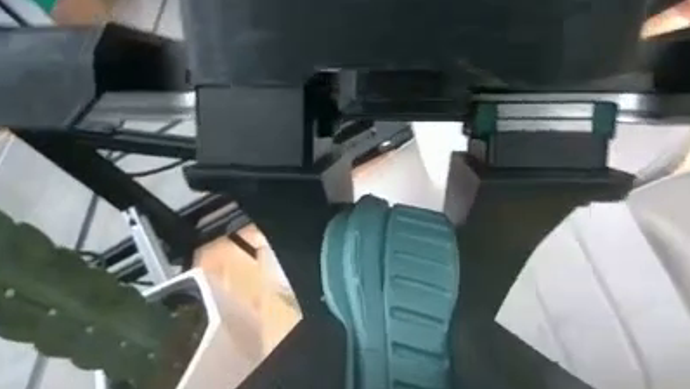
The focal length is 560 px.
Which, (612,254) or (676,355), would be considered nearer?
(676,355)

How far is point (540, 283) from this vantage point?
23.2 cm

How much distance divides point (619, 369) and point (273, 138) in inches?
6.44

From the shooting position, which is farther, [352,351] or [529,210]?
[529,210]

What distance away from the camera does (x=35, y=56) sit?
111 mm

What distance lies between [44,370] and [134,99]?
2812 millimetres

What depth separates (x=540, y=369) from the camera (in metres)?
0.075

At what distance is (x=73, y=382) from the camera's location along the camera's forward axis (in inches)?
90.35

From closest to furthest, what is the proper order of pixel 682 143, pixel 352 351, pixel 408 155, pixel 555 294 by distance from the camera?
pixel 352 351, pixel 555 294, pixel 682 143, pixel 408 155

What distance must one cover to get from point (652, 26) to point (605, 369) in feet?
1.517

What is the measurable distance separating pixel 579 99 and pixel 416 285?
52 millimetres

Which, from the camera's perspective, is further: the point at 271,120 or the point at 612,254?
the point at 612,254

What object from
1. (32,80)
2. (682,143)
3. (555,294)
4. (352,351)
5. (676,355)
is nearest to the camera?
(352,351)

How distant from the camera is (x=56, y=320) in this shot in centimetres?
36.6

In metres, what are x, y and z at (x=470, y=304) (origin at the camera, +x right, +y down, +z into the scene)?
(0.029, 0.025, 0.128)

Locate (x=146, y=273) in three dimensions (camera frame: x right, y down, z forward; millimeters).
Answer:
(-240, 96, 674)

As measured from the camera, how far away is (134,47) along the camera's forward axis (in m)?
0.116

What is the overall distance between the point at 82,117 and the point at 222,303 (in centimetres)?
36.2

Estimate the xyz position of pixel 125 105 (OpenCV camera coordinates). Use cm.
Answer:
(-4.4, -1.8, 11.3)

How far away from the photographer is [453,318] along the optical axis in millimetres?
94

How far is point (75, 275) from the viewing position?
0.379 m

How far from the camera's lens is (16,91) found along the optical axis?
0.369 feet
